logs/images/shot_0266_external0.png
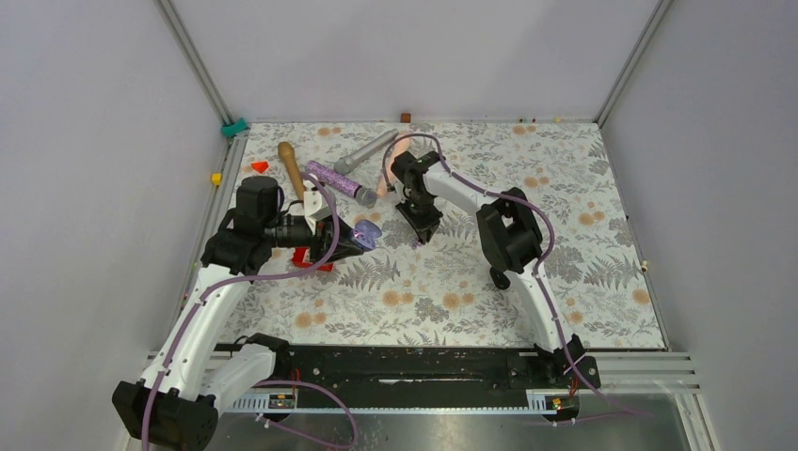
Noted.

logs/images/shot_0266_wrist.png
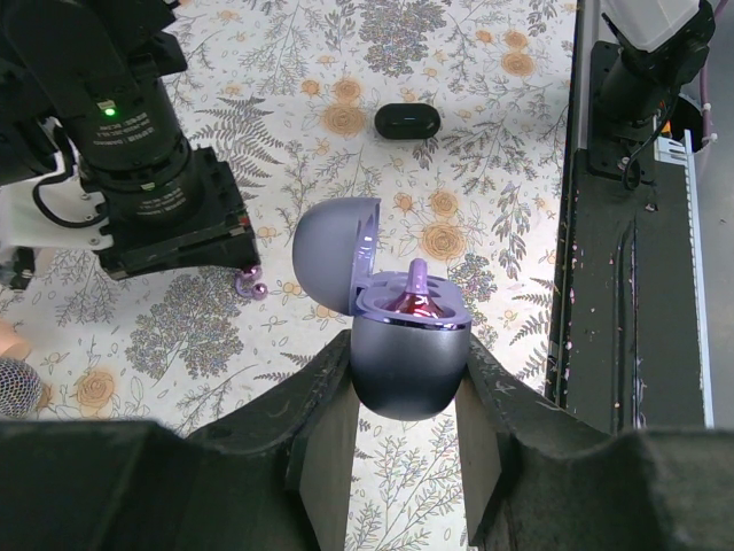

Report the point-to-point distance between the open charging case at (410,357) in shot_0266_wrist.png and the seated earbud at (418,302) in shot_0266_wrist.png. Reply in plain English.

distance from the open charging case at (410,357) in shot_0266_wrist.png to the seated earbud at (418,302) in shot_0266_wrist.png is roughly 1.2 cm

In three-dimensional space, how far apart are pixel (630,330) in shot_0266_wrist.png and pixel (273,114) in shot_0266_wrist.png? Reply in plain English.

Pixel (630,330) in shot_0266_wrist.png and pixel (273,114) in shot_0266_wrist.png are 40.6 cm apart.

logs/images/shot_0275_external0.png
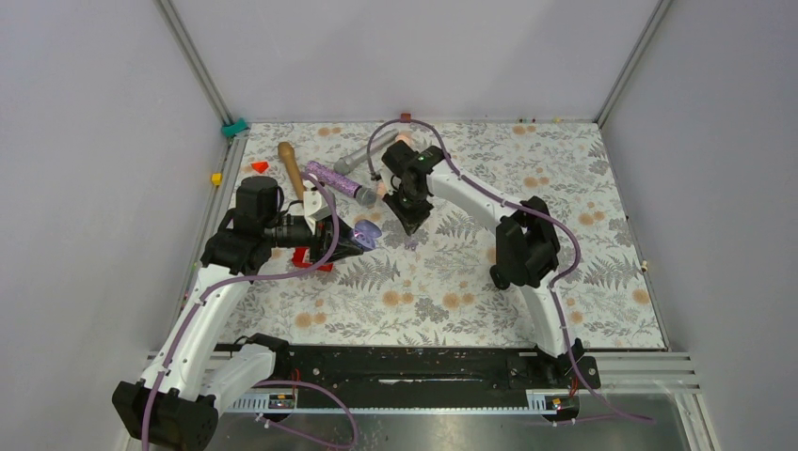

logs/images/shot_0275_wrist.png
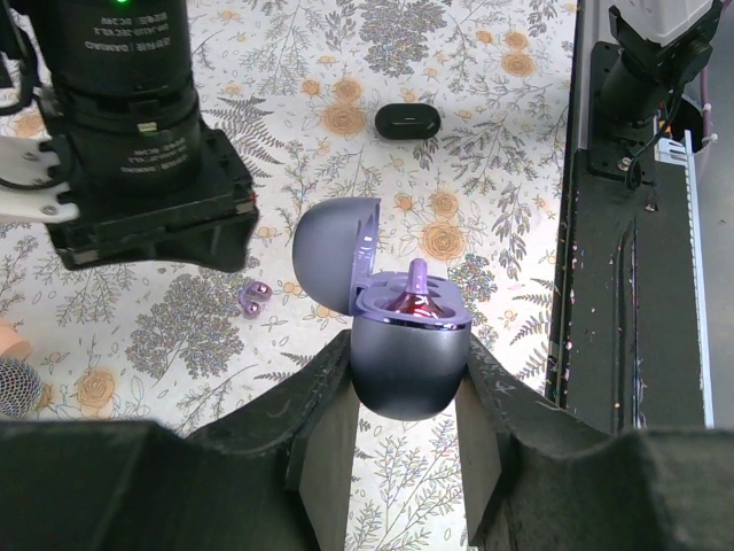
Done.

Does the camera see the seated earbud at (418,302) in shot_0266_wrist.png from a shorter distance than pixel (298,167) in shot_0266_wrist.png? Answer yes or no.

Yes.

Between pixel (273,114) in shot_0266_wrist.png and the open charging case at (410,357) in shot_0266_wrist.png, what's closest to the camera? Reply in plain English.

Depth-wise, of pixel (273,114) in shot_0266_wrist.png and the open charging case at (410,357) in shot_0266_wrist.png, the nearer is the open charging case at (410,357) in shot_0266_wrist.png.

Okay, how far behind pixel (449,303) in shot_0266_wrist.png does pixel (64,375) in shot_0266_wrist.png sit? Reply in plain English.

The depth of pixel (64,375) in shot_0266_wrist.png minus the depth of pixel (449,303) in shot_0266_wrist.png comes out to 29.0 cm.

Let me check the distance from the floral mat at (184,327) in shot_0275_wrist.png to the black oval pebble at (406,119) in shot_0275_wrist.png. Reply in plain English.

The distance from the floral mat at (184,327) in shot_0275_wrist.png to the black oval pebble at (406,119) in shot_0275_wrist.png is 28.3 cm.

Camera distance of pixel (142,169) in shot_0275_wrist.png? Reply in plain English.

The z-distance from the camera to pixel (142,169) in shot_0275_wrist.png is 23.9 cm.

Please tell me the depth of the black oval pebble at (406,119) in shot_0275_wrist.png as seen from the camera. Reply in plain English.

The distance from the camera to the black oval pebble at (406,119) in shot_0275_wrist.png is 49.2 cm.

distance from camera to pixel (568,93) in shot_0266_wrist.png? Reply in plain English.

The depth at pixel (568,93) in shot_0266_wrist.png is 54.4 cm.

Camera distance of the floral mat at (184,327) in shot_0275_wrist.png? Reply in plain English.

Measured from the camera, the floral mat at (184,327) in shot_0275_wrist.png is 41.9 cm away.

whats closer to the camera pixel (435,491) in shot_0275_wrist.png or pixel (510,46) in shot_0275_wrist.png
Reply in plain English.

Of pixel (435,491) in shot_0275_wrist.png and pixel (510,46) in shot_0275_wrist.png, the one in front from the camera's view is pixel (435,491) in shot_0275_wrist.png.

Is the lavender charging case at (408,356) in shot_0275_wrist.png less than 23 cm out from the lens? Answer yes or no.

Yes.

